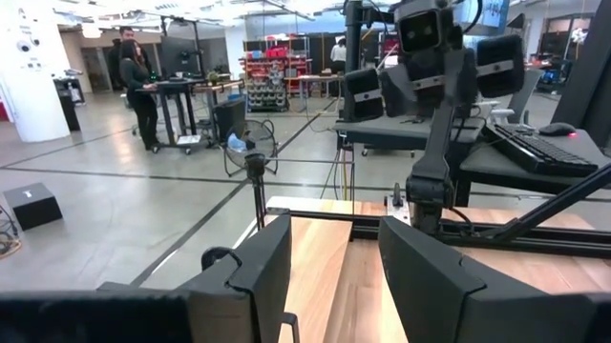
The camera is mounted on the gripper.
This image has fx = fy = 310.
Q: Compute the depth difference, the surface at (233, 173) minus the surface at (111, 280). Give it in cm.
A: The gap is 159cm.
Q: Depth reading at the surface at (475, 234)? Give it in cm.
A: Looks like 63cm.
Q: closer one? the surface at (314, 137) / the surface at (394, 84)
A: The surface at (394, 84) is the nearer one.
